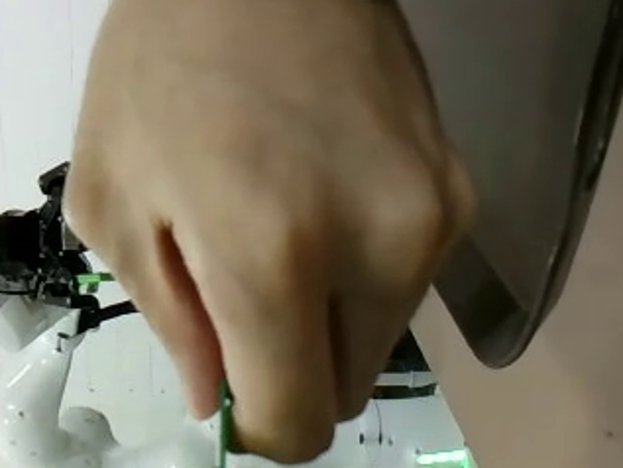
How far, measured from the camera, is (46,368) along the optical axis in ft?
3.12

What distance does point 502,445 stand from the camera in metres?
0.65

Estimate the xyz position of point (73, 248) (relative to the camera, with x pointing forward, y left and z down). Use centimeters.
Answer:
(70.6, 24.7, 1.3)

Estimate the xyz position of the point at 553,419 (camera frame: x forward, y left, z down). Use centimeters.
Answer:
(55.9, -20.8, 15.0)

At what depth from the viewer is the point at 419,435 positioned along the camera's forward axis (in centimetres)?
101.3

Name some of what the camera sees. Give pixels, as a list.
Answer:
- PCB [226,419]

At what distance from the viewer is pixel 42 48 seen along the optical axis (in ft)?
9.61

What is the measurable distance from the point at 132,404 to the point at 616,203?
3569 millimetres

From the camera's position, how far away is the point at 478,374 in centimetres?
72.2

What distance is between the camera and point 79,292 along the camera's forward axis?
722 millimetres

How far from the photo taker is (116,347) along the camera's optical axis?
3577 mm

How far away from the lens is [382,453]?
100.8cm
